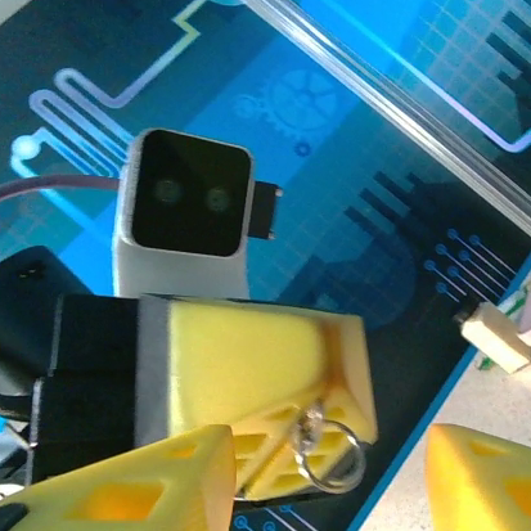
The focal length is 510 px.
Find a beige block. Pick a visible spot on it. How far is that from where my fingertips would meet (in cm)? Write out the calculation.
Where the fingertips would meet: pixel (329, 450), depth ≈ 9.3 cm
Beige block: pixel (496, 336), depth ≈ 60.8 cm
Ahead = object depth − fingertip depth = 60.8 − 9.3 = 51.5 cm
Right of the fingertips ≈ 21.0 cm
Down from the fingertips ≈ 5.3 cm
Distance = √(ahead² + right² + down²) = √(51.5² + 21.0² + 5.3²) = 55.9 cm
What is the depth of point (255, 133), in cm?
87.2
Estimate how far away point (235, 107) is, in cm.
87.6
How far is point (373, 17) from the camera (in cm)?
81.5
